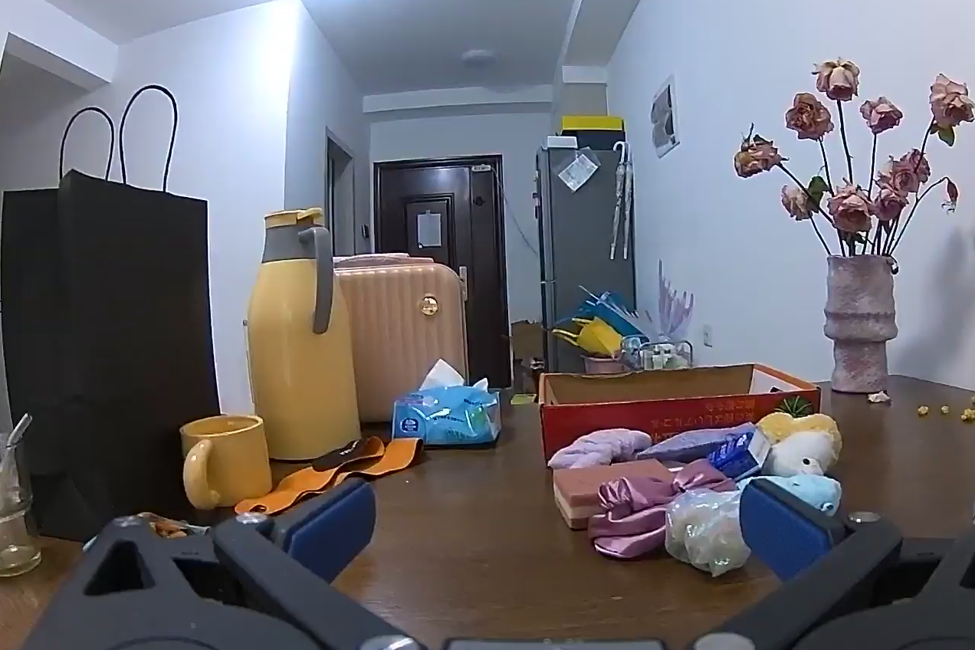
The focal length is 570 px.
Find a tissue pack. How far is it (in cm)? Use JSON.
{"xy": [448, 418], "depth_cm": 71.7}
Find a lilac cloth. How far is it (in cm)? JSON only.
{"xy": [601, 445], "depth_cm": 56.1}
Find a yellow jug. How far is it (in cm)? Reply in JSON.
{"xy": [302, 338], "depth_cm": 64.7}
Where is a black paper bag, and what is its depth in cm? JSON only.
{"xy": [110, 353], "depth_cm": 40.1}
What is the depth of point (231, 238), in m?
2.77
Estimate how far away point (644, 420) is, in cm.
62.7
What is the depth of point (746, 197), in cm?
187.6
